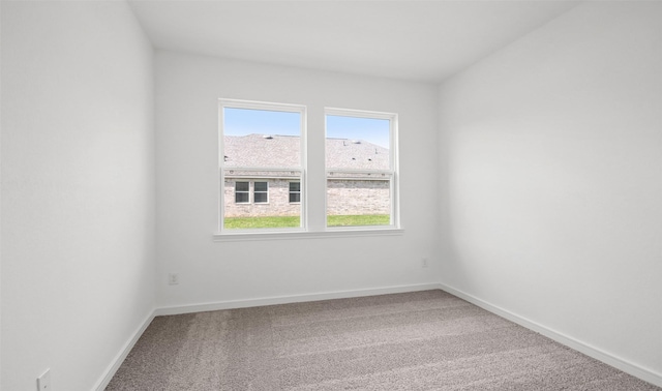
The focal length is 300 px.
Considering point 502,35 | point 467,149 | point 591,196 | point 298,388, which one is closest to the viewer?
point 298,388

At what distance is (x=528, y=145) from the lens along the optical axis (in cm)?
277

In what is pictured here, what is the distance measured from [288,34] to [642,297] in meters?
3.33

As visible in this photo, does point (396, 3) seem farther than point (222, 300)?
No

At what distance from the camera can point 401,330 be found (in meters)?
2.72

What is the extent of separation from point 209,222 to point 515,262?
3085 mm

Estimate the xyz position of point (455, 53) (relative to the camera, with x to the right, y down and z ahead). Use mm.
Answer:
(1294, -1477, 3145)

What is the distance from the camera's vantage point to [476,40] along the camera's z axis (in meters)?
2.89

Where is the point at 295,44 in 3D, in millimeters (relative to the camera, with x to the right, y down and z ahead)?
(-347, -1464, 2947)

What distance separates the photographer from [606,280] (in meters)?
2.19

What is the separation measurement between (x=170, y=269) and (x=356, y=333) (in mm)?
1970

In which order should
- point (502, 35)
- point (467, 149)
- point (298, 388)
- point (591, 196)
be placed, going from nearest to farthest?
1. point (298, 388)
2. point (591, 196)
3. point (502, 35)
4. point (467, 149)

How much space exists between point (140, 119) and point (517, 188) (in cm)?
347

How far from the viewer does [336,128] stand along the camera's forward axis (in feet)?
12.3

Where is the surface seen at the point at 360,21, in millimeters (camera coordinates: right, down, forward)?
(251, -1482, 2576)

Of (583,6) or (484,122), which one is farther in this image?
(484,122)

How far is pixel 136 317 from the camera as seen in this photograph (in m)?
2.53

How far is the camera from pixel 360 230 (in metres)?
3.69

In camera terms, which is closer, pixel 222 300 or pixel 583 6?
pixel 583 6

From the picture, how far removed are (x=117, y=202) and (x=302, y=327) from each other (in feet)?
6.01

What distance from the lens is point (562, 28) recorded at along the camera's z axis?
2.46 metres

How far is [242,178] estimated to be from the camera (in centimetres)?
341

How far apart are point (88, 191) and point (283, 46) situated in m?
2.11
